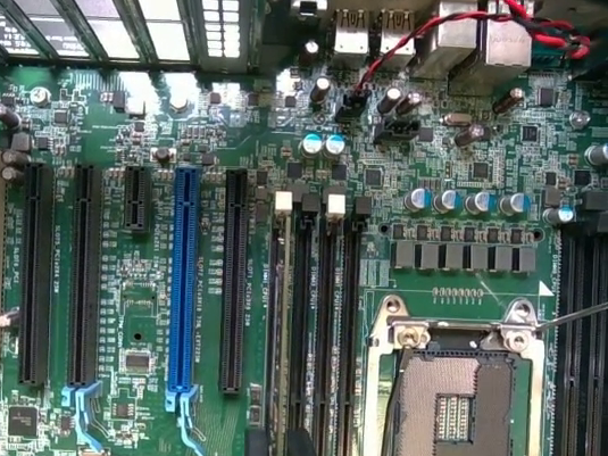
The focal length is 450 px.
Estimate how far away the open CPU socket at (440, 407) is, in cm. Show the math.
Physical size ≈ 7.8 cm
Edge pixels: (363, 405), (541, 410)
Size in the image = √((541 - 363)² + (410 - 405)²) = 178 px
Distance = focal length · physical size / size in the image = 450 · 7.8 / 178 = 19.7 cm
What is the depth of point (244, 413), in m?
0.190
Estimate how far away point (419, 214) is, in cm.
19.0
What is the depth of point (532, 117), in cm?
19.1
